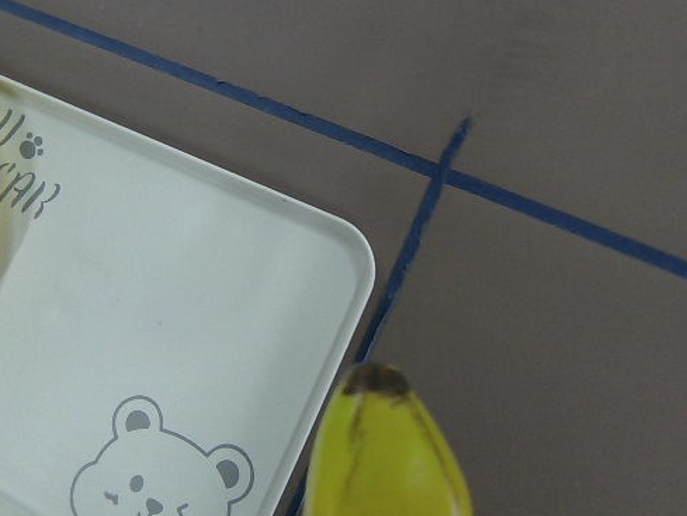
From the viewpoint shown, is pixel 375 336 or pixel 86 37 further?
pixel 86 37

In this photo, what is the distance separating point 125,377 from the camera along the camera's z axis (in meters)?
0.43

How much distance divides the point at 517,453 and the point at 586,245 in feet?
0.42

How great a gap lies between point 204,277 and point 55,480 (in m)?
0.16

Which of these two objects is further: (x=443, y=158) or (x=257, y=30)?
(x=257, y=30)

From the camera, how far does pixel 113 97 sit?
45.8 cm

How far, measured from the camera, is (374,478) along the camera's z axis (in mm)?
119

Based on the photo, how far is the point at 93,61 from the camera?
46.4 centimetres

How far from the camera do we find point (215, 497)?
0.41 meters

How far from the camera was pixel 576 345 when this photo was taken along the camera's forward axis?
1.275 ft

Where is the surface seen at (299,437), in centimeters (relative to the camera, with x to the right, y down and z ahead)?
(-2.7, 11.1, 40.7)

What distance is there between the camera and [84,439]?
43.0cm

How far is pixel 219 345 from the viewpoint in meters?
0.42

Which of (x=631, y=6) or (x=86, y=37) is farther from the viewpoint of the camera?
(x=86, y=37)

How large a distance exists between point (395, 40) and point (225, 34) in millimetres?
119

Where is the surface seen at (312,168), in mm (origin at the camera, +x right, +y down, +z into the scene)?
(-20, -59, 427)

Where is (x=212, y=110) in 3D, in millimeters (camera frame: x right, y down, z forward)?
(-90, -102, 444)

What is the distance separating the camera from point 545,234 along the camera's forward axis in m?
0.40

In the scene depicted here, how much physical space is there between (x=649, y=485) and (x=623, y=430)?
0.03 m

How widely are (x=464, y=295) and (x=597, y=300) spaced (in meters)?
0.08

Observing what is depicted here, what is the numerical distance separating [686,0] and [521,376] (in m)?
0.25
